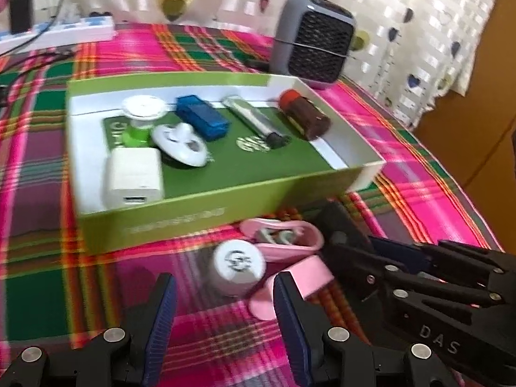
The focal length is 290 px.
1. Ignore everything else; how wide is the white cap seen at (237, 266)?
0.03 m
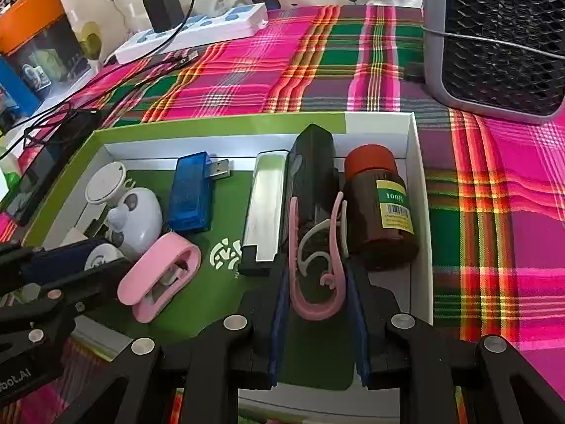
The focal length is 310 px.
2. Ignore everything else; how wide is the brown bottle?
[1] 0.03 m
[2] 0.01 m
[1]
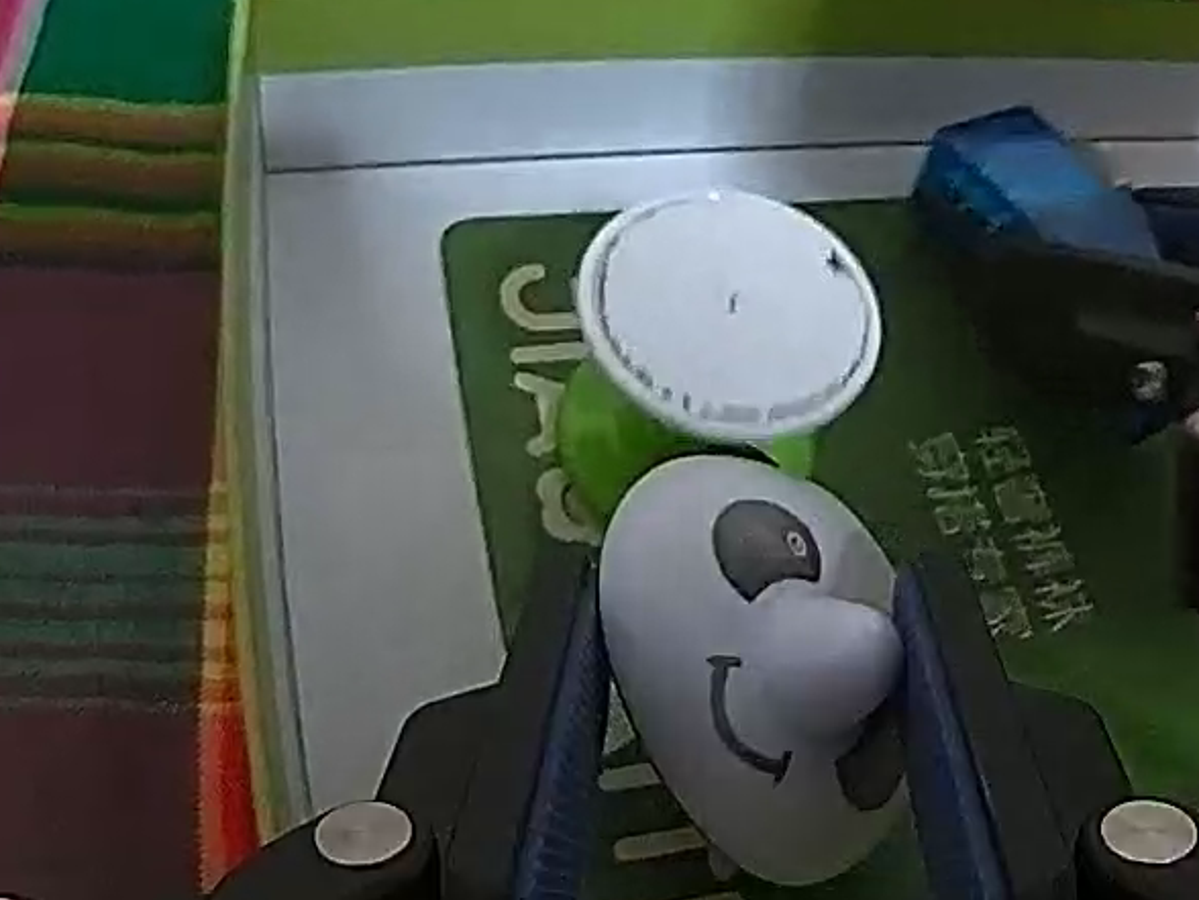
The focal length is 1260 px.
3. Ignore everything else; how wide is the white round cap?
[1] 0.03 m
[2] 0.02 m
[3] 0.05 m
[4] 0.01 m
[1]
